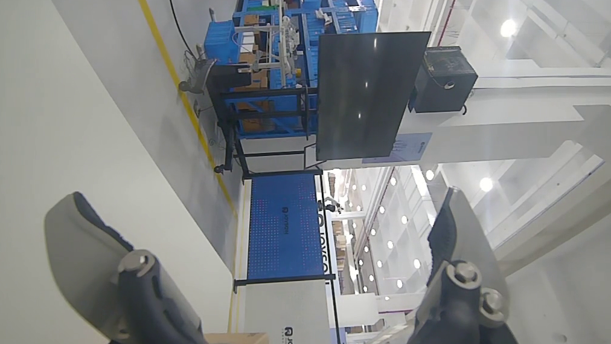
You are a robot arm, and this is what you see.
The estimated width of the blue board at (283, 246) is 0.86 metres.
